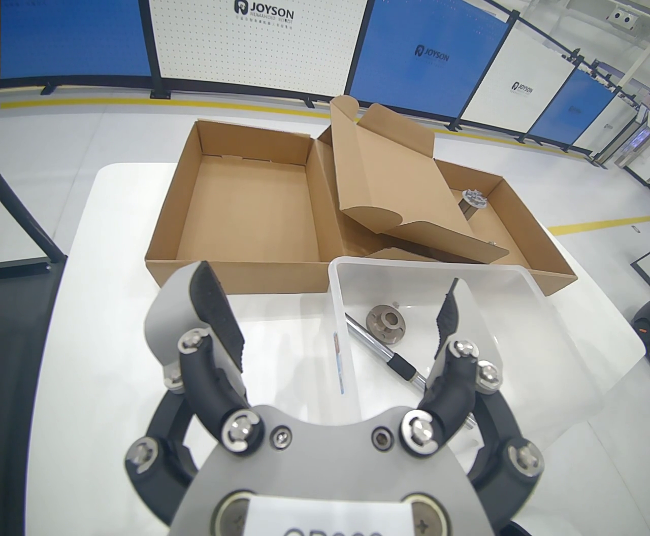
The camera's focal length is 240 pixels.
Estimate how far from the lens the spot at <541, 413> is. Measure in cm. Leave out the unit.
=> 29.4
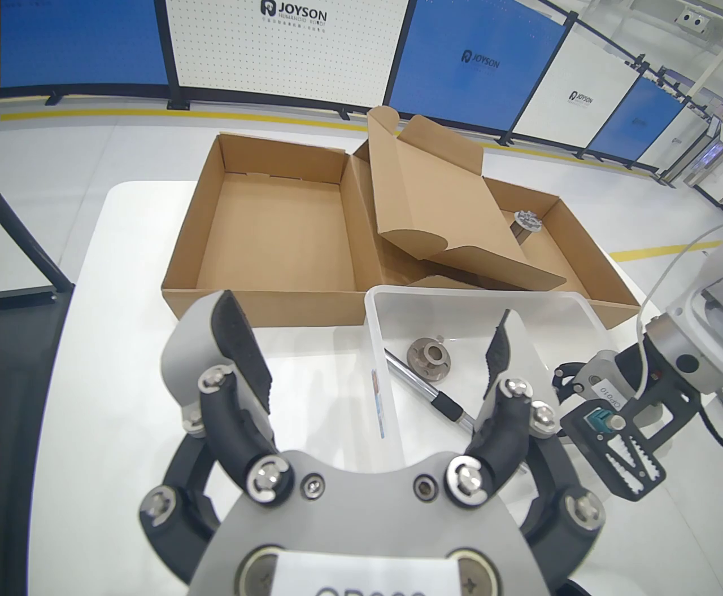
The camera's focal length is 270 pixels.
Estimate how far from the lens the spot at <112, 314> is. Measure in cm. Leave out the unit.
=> 31.1
